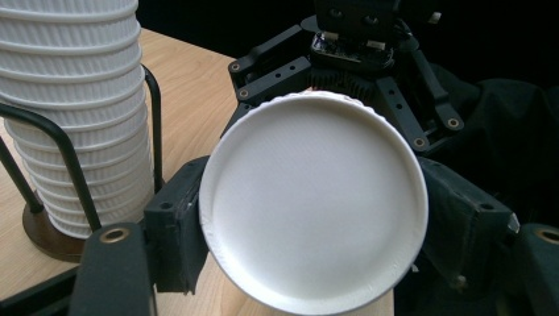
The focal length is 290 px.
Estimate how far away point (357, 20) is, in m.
0.149
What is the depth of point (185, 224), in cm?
7.2
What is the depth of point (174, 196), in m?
0.074
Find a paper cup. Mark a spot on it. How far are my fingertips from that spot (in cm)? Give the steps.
Where the fingertips would meet: pixel (304, 177), depth: about 11.4 cm
Paper cup: pixel (313, 192), depth: about 7.9 cm
Ahead = object depth - fingertip depth = 7.9 - 11.4 = -3.5 cm
Right of the fingertips: about -0.1 cm
Down from the fingertips: about 0.2 cm
Distance = sqrt(ahead^2 + right^2 + down^2) = sqrt((-3.5)^2 + (-0.1)^2 + 0.2^2) = 3.5 cm
